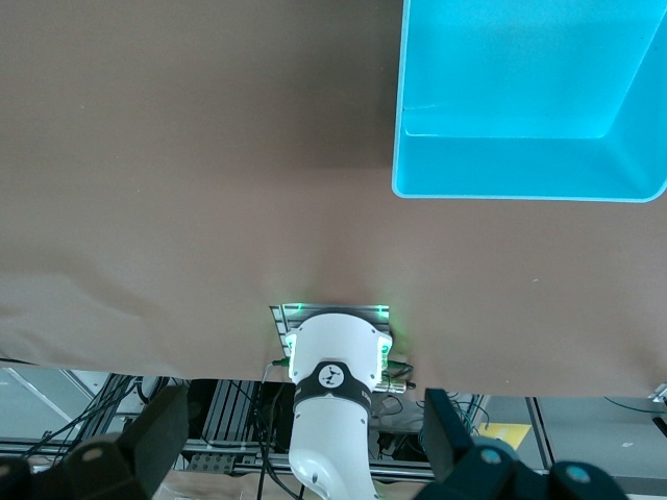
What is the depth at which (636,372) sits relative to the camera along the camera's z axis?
0.731 meters

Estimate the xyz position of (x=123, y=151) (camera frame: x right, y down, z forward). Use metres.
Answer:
(-0.258, -0.121, 0.485)

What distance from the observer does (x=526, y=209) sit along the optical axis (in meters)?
0.502

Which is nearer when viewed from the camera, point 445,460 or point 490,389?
point 445,460

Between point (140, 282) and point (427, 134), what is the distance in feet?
1.657

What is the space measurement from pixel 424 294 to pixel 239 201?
31.1cm

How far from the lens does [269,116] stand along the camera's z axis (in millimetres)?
441

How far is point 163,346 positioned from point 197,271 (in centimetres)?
25.6

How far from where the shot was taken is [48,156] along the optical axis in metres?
0.498

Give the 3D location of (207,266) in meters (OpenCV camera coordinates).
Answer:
(-0.196, 0.022, 0.616)

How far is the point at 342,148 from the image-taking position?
461mm

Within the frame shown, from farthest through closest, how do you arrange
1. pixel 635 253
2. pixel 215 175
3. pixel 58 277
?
pixel 58 277, pixel 635 253, pixel 215 175

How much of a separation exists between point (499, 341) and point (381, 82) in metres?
0.497

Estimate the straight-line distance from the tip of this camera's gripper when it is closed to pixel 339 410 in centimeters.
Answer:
42.7

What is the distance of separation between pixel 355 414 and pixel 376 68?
44.9cm

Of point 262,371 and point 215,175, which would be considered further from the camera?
point 262,371

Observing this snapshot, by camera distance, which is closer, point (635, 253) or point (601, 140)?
point (601, 140)

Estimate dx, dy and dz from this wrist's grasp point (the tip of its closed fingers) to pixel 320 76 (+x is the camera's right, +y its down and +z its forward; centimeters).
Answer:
(-0.5, -23.7, 24.3)

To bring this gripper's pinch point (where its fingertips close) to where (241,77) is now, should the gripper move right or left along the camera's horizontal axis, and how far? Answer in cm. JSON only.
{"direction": "left", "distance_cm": 8.7}

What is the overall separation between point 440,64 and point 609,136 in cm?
19.8

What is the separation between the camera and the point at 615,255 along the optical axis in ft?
1.776

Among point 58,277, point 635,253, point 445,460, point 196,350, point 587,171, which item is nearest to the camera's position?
point 445,460

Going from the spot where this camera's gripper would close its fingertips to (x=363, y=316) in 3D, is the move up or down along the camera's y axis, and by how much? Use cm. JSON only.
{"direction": "down", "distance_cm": 4.9}

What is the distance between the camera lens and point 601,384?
2.529ft

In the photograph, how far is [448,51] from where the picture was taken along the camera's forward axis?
38.2 centimetres

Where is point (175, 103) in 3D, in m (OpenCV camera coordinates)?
(-0.175, -0.162, 0.438)

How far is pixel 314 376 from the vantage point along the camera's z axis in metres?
0.593
